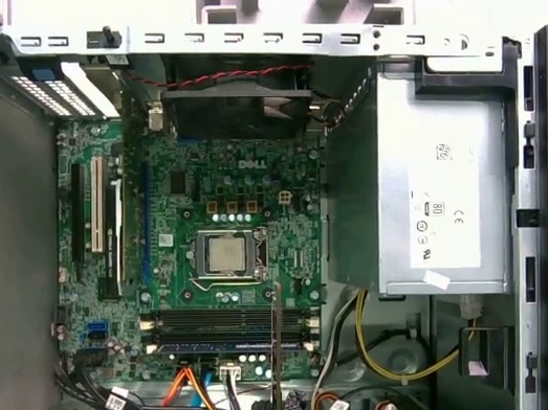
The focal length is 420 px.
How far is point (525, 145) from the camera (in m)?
0.240
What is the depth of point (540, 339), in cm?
23.8
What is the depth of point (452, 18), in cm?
40.3
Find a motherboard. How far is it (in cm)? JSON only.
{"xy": [182, 232], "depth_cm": 38.6}
